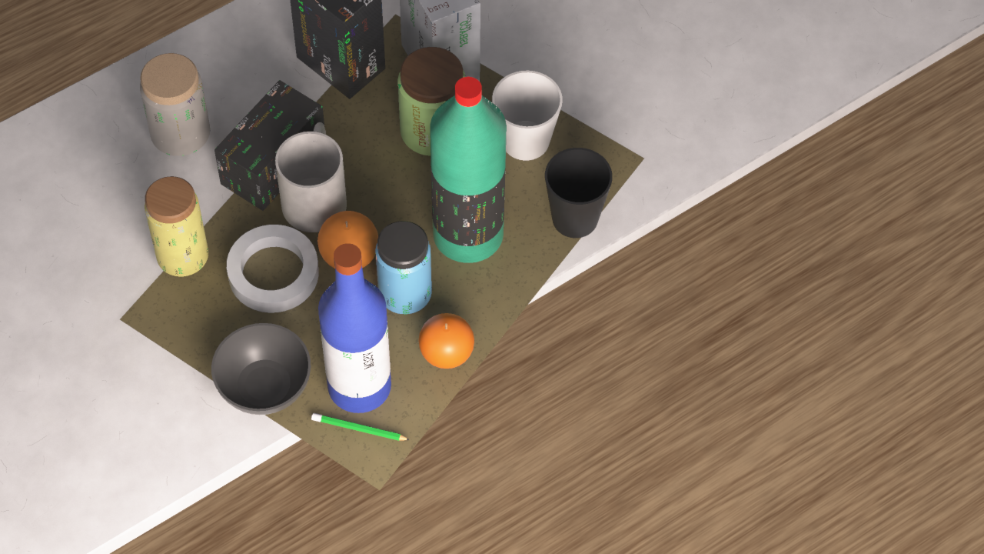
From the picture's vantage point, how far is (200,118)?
2.71 metres

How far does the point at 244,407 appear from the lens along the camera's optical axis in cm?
253.1

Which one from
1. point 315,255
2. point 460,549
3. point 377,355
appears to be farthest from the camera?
point 460,549

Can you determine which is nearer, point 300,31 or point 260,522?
point 300,31

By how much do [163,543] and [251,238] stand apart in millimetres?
993

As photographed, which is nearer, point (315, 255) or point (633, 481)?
point (315, 255)

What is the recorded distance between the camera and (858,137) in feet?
12.86

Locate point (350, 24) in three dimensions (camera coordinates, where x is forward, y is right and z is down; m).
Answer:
(2.682, -0.173, -0.310)

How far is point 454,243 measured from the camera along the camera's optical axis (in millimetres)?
2652

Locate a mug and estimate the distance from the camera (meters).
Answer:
(310, 179), 2.740 meters

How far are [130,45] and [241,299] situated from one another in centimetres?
147.5

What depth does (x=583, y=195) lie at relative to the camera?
2720mm

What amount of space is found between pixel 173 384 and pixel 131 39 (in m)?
1.55

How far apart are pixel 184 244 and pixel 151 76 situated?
22.1cm

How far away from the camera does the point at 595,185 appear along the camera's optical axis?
269.1 centimetres

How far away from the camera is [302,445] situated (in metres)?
3.60

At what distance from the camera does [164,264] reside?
264.9 centimetres

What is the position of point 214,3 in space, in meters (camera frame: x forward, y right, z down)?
(4.056, -0.515, -0.508)
